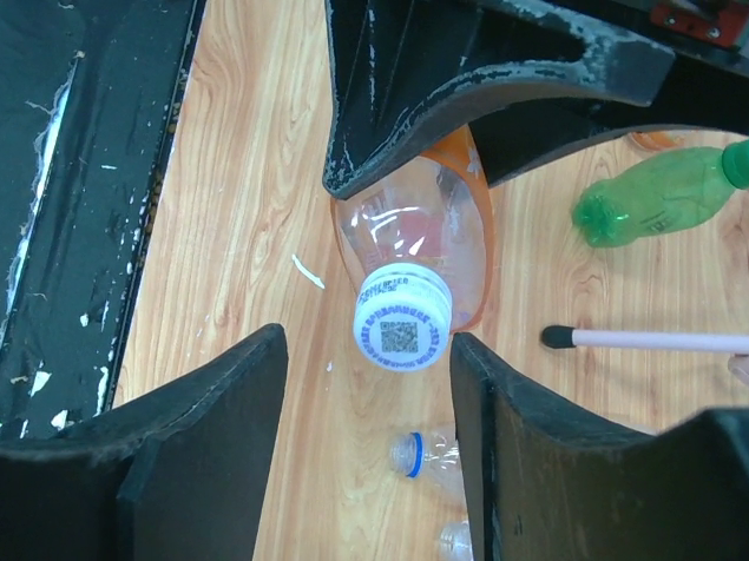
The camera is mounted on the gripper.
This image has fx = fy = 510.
**Question:** The white cap seen at column 403, row 301: nearer than 4 cm to the end effector's fingertips?
A: No
B: Yes
**Answer:** B

**Question:** Along the approach direction, how far is the orange bottle seen at column 414, row 226 past the fingertips?
A: 2.5 cm
B: 4.2 cm
**Answer:** B

**Question:** Is the green bottle seen at column 668, row 195 left or right of the robot hand?
A: left
B: right
**Answer:** B

**Question:** what sideways move puts the gripper in line with the orange bottle seen at column 414, row 226, in cm?
**Answer:** 1.5 cm right

